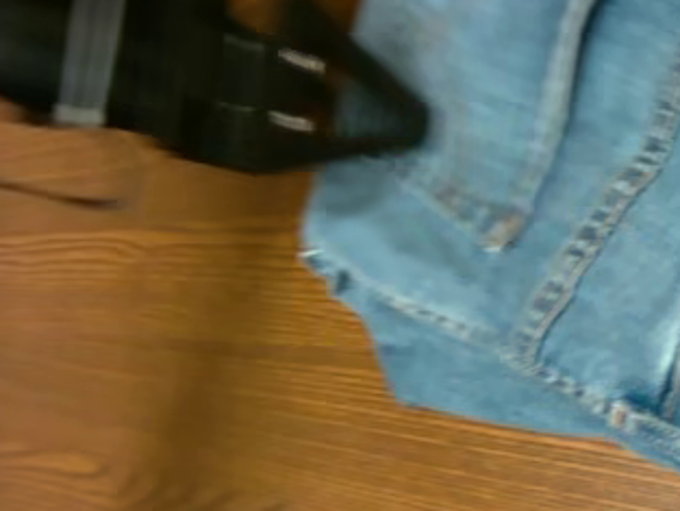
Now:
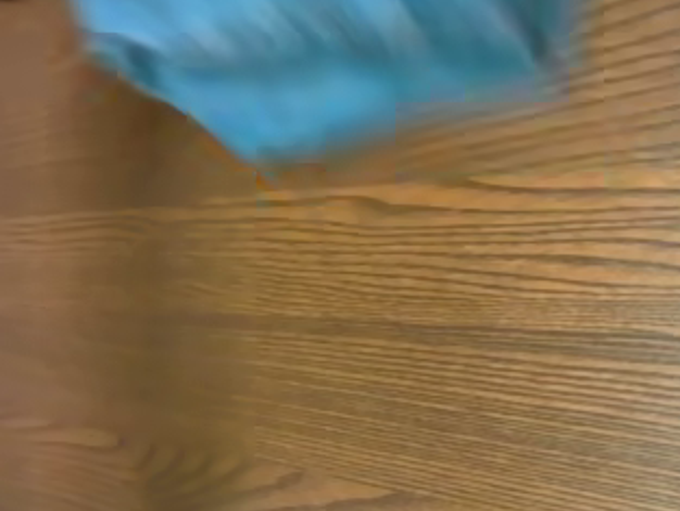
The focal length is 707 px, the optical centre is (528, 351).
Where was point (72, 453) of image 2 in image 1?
[52, 479]
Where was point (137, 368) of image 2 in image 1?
[119, 394]
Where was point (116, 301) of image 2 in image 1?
[97, 325]
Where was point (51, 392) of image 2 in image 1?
[30, 416]
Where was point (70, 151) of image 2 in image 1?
[51, 172]
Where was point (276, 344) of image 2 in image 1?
[260, 373]
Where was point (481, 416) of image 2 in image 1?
[467, 450]
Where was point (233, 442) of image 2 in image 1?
[216, 471]
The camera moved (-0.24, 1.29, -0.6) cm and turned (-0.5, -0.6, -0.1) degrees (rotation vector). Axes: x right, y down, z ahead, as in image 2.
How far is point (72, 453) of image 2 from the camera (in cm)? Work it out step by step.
Same point in image 1: (52, 479)
Lens distortion: small
Corrected for the turn = (52, 479) rotated by (0.5, 0.6, 0.1) degrees = (63, 471)
Disparity in y = 471 - 453 = 18 px
Pixels from centre = 471 - 351 = 120 px
Depth = (focal length × move down - pixels from centre × move ahead) / disparity = (707 × 1.29 - 120 × (-0.6)) / 18 = (912.03 - (-72)) / 18 = 984.03 / 18 = 54.7 cm
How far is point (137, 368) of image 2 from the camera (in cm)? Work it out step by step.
Same point in image 1: (119, 394)
Lens distortion: small
Corrected for the turn = (119, 394) rotated by (0.5, 0.6, 0.1) degrees = (129, 387)
Disparity in y = 387 - 368 = 19 px
Pixels from centre = 387 - 351 = 36 px
Depth = (focal length × move down - pixels from centre × move ahead) / disparity = (707 × 1.29 - 36 × (-0.6)) / 19 = (912.03 - (-21.6)) / 19 = 933.63 / 19 = 49.1 cm
